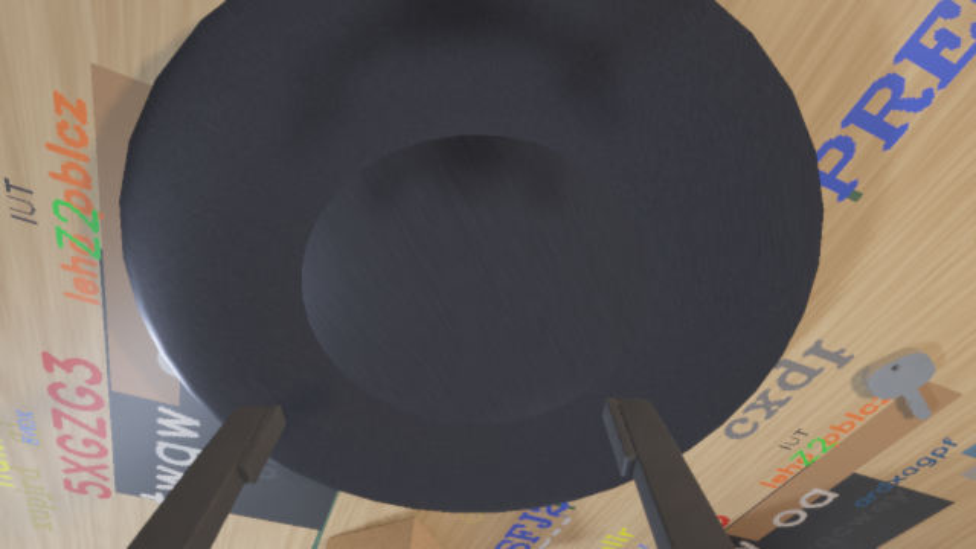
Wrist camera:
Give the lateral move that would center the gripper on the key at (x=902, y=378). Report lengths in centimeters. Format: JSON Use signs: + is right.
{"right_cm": 18.8}

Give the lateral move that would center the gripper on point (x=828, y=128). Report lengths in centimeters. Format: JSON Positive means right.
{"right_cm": 11.5}

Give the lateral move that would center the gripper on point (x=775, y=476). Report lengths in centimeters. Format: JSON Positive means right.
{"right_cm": 16.2}

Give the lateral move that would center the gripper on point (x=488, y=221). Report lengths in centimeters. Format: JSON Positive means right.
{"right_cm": 1.1}

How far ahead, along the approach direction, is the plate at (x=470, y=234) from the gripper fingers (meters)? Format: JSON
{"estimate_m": 0.061}

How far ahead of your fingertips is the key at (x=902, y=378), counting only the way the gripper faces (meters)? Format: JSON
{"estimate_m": 0.065}

